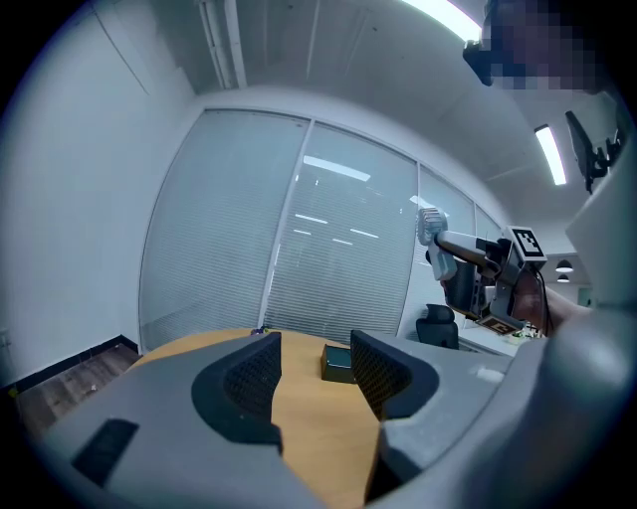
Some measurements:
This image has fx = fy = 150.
### Please tell me the depth of the spot at (297, 134) as seen from the camera.
A) 453.9 centimetres B) 219.4 centimetres C) 106.1 centimetres D) 51.3 centimetres
C

### Please tell me the depth of the spot at (366, 165) as seen from the camera.
A) 114.7 centimetres B) 80.3 centimetres
A

### Please tell me the depth of the spot at (275, 275) as seen from the camera.
A) 97.5 centimetres B) 213.6 centimetres C) 144.3 centimetres
A

### Please tell me the depth of the spot at (204, 151) as seen from the camera.
A) 22.5 centimetres B) 45.5 centimetres C) 186.2 centimetres D) 92.1 centimetres
D

### Please tell me the depth of the spot at (405, 308) as seen from the camera.
A) 113.2 centimetres B) 58.2 centimetres
A

### Please tell me the depth of the spot at (425, 317) as seen from the camera.
A) 247.6 centimetres B) 170.1 centimetres C) 80.3 centimetres D) 116.9 centimetres
D

### Find the real distance, not the image one, between the spot at (297, 134) and the spot at (425, 317).
A) 199.1 centimetres B) 353.7 centimetres
A

